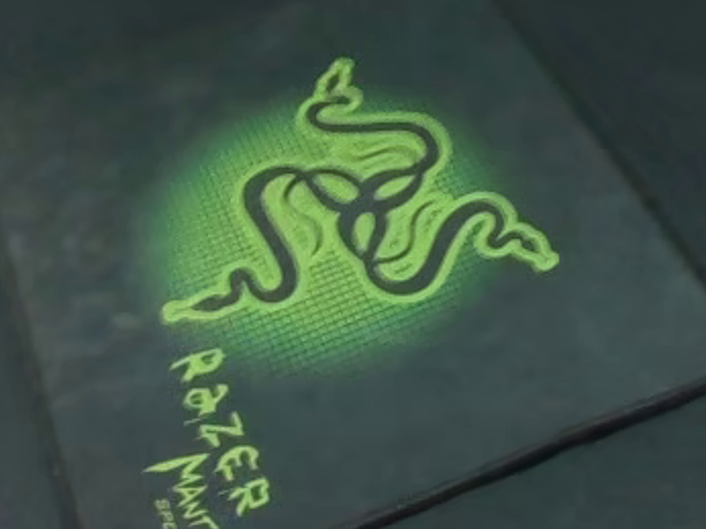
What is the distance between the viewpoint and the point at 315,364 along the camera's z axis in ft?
1.511

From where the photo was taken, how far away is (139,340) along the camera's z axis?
479 mm

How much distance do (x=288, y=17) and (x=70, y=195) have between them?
13.4 cm

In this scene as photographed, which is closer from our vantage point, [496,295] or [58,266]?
[496,295]

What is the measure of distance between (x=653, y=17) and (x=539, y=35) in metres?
0.052

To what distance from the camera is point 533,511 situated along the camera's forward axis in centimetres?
41.6

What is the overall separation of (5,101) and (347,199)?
0.174 m

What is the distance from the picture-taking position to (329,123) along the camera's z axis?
0.536m

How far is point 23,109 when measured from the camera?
1.865 feet

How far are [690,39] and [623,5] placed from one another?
0.038 m

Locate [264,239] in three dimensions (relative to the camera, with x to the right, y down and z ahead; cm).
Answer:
(-3.6, -1.0, 50.1)

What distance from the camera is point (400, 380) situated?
0.451 metres

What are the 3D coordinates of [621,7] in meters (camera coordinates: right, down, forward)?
(0.122, -0.117, 0.561)

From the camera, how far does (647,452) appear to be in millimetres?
423

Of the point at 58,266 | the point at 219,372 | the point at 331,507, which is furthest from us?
the point at 58,266

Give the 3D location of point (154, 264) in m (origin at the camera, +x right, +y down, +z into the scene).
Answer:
(-0.079, 0.000, 0.501)

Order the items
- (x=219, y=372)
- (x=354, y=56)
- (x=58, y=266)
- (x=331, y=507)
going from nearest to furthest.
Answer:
1. (x=331, y=507)
2. (x=219, y=372)
3. (x=58, y=266)
4. (x=354, y=56)

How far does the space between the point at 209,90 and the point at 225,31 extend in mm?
39

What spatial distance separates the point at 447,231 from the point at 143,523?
0.522 feet

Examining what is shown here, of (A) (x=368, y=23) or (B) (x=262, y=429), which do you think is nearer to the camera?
(B) (x=262, y=429)

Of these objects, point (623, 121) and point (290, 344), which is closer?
point (290, 344)

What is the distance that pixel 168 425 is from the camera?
0.454 meters

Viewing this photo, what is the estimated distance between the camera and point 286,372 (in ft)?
1.508
